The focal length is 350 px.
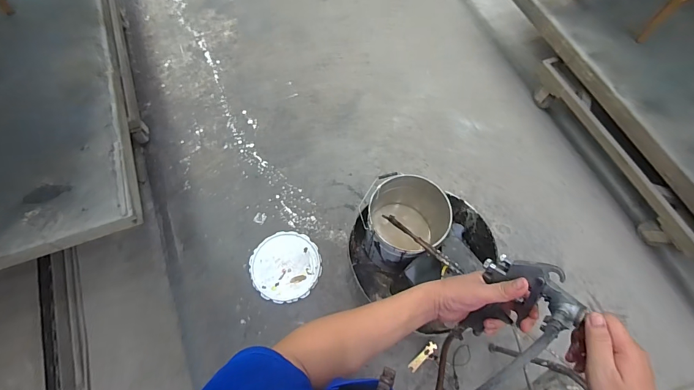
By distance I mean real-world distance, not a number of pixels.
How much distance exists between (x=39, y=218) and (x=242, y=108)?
39.04 inches

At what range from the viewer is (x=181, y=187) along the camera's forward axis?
1663 millimetres

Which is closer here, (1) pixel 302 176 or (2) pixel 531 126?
(1) pixel 302 176

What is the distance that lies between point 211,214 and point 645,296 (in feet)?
6.453

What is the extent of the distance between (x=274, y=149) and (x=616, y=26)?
66.46 inches

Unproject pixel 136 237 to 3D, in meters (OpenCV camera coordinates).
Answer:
(-0.939, 0.190, 1.557)

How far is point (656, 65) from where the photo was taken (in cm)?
153.0

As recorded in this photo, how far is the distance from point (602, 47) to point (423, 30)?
88.9cm

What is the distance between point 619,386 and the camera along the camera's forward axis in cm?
35.5

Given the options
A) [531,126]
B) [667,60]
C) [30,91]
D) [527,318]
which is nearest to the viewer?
[527,318]

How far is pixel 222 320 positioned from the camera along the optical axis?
1.425m

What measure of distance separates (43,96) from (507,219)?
2.026 meters

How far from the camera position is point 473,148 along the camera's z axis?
1.798 meters

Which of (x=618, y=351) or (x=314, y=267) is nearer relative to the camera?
(x=618, y=351)

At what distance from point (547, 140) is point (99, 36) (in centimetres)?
219.4

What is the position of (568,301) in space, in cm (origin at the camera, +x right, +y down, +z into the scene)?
(26.0, 12.5, 40.9)

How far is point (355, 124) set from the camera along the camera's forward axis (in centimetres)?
186.2

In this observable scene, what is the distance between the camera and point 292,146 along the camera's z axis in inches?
69.56

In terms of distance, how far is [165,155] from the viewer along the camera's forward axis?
5.641 feet

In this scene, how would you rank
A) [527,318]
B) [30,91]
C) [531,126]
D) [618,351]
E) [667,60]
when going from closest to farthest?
1. [618,351]
2. [527,318]
3. [30,91]
4. [667,60]
5. [531,126]

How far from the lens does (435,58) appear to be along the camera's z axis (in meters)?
1.959

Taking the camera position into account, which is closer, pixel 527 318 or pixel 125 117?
pixel 527 318

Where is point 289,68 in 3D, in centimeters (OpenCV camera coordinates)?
(-32.8, -72.0, 197.6)
